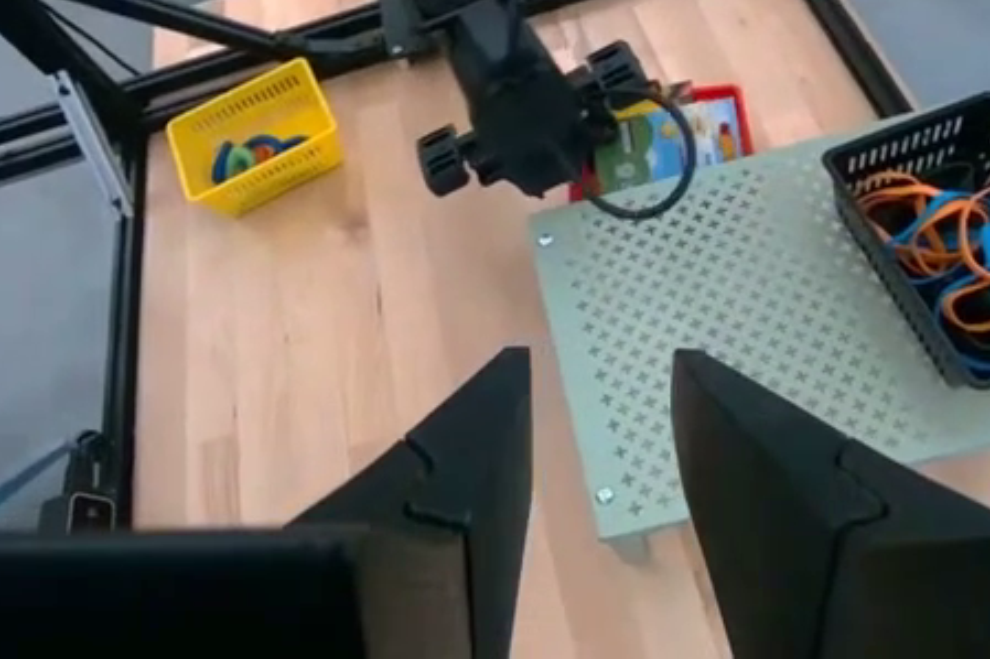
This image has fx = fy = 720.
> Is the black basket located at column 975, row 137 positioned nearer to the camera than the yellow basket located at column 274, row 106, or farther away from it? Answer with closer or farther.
Closer.
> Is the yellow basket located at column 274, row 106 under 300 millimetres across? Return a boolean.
True
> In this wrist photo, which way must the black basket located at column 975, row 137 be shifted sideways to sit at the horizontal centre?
Left.
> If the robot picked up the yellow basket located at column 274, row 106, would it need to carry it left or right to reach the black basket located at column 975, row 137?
Right.
